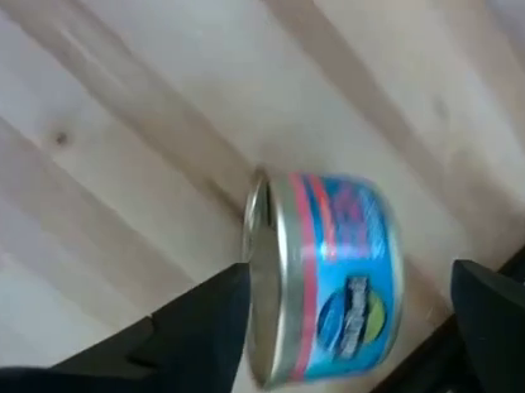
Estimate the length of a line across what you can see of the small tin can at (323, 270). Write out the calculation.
Actual size ≈ 6.7 cm
Edge pixels: (322, 175), (325, 380)
Size in the image = √((325 − 322)² + (380 − 175)²) = 205 px
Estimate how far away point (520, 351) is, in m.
0.077
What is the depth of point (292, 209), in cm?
12.4
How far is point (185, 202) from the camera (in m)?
0.191
